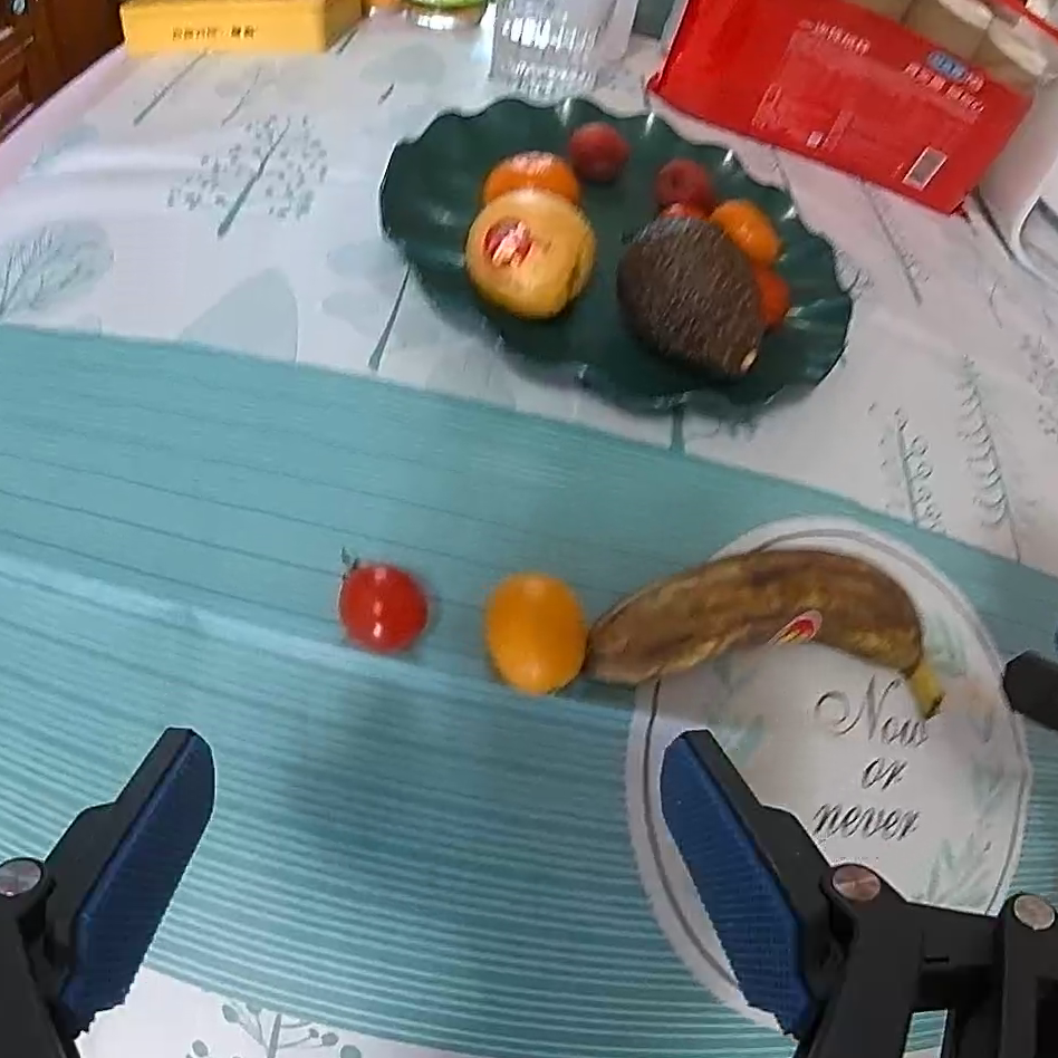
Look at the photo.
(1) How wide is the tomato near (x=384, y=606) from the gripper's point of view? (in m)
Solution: roughly 0.029 m
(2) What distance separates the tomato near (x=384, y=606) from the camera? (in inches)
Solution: roughly 8.1 in
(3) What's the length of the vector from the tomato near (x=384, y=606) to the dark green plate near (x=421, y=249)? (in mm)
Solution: roughly 165 mm
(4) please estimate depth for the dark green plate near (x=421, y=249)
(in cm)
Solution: roughly 27.6 cm
